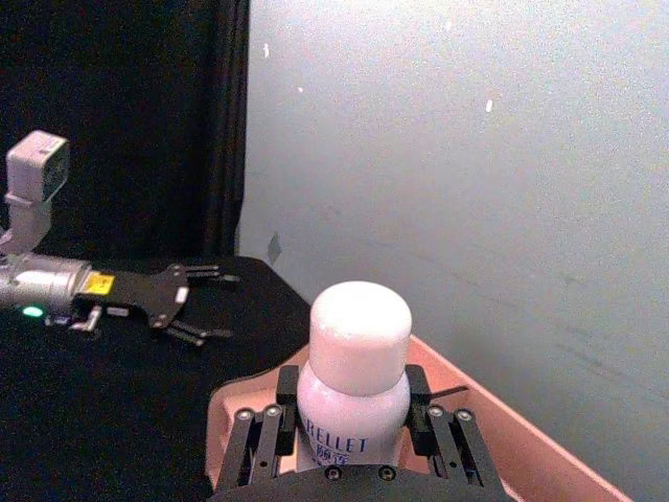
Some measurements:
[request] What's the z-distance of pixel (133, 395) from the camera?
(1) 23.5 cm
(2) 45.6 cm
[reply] (2)
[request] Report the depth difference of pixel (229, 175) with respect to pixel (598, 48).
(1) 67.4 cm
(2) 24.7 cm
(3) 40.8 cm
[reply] (1)
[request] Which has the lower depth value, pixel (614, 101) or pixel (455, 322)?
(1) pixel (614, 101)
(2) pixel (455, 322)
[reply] (1)
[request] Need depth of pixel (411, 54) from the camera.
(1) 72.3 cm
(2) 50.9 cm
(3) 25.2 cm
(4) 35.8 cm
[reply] (2)
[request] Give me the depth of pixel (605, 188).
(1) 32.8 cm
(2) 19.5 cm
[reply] (1)
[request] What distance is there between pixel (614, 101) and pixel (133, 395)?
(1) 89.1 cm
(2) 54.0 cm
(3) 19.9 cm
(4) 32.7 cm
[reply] (2)
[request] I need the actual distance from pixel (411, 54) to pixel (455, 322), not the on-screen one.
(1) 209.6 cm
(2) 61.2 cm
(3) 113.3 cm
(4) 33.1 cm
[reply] (4)
